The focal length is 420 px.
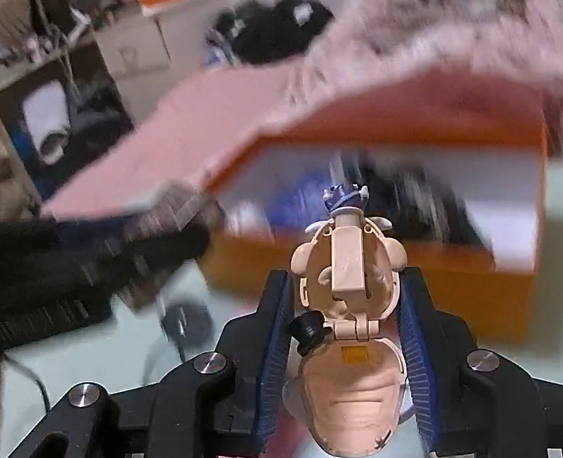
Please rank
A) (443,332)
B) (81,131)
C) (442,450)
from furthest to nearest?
(81,131), (443,332), (442,450)

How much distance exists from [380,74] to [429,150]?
1.150 ft

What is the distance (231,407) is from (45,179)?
76.15 inches

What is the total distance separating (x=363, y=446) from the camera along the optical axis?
10.5 cm

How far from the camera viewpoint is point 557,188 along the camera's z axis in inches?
11.18

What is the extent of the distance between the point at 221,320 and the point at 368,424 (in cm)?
20.3

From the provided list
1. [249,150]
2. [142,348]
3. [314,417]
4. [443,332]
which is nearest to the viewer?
[443,332]

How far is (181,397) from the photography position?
0.075m

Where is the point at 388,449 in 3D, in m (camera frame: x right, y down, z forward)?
(0.049, 0.113, 0.189)

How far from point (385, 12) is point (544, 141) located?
1011 mm

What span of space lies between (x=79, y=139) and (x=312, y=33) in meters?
1.080

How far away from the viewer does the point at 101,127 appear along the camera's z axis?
5.485ft

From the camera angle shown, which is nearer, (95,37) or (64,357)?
(64,357)

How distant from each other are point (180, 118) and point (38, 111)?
98.1 cm

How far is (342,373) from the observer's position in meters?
0.112

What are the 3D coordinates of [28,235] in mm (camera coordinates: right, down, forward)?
(-126, 7, 183)

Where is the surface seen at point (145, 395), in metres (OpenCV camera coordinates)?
(-0.029, 0.035, 0.082)

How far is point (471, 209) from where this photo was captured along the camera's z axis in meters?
0.300

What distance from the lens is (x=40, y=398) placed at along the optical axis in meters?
0.285

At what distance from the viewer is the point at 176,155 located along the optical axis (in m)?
0.953

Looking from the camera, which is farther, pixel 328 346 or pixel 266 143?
pixel 266 143

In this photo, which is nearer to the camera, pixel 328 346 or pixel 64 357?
pixel 328 346

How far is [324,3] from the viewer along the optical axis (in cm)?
133.8
